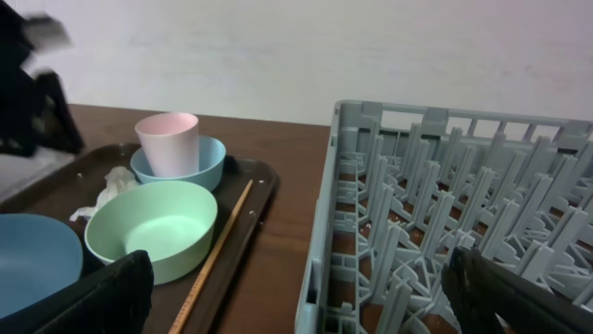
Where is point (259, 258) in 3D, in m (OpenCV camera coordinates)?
(-0.035, 0.096, 0.310)

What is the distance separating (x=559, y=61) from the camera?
0.486m

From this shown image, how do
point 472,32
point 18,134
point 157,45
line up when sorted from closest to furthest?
1. point 18,134
2. point 472,32
3. point 157,45

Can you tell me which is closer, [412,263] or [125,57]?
[412,263]

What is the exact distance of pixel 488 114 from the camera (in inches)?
15.94

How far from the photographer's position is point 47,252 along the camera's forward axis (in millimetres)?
281

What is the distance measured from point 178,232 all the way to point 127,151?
0.232 meters

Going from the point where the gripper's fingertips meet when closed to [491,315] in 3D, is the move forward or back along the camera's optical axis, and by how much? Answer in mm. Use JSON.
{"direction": "back", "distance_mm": 19}

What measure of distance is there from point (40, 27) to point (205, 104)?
37.0cm

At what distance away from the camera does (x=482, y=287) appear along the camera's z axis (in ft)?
0.255

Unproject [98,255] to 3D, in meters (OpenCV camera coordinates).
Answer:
(-0.166, 0.077, 0.254)

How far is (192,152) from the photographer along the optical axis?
1.250 ft

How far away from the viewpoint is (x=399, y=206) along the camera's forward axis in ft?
1.230

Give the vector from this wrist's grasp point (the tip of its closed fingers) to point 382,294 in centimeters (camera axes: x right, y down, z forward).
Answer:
(7.7, 7.7, 16.4)

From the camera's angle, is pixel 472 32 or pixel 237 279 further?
pixel 472 32

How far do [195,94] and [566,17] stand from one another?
0.653 m

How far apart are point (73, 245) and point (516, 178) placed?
0.518 m

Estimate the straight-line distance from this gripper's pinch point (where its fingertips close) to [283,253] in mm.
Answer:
231

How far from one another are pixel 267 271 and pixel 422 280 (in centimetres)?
14.7

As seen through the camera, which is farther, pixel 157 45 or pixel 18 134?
pixel 157 45

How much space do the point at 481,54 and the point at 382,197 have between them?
0.377m

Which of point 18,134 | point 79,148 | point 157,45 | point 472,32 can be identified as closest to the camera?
point 18,134

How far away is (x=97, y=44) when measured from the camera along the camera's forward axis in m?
0.611

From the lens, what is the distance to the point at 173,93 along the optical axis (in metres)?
0.637

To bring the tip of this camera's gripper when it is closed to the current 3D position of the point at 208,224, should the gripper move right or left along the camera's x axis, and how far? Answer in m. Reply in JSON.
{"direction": "left", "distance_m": 0.087}

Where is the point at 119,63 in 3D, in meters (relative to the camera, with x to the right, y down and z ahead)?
(-0.364, -0.214, 0.624)

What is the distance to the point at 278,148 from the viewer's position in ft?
1.706
